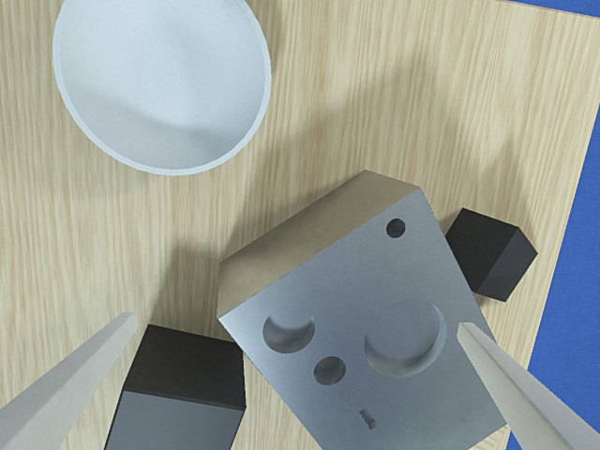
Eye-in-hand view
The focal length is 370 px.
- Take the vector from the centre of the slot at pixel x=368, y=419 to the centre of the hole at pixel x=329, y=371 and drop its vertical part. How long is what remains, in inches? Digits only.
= 1.5
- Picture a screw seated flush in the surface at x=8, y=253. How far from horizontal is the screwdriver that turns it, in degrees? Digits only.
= 90
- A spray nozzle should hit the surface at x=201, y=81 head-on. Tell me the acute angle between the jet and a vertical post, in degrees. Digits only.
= 0
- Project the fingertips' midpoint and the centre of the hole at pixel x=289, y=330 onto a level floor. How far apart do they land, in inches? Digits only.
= 1.4
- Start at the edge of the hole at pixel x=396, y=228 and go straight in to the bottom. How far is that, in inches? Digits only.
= 0.5
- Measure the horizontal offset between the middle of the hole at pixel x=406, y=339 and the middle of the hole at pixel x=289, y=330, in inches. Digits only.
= 2.3
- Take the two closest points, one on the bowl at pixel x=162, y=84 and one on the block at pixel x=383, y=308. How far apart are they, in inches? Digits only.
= 2.0
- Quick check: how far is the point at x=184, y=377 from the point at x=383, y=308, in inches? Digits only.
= 4.3
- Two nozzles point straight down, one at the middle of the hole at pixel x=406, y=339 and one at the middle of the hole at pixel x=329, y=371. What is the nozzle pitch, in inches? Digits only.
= 1.6
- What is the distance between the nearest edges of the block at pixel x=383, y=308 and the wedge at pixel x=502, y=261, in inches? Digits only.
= 0.3
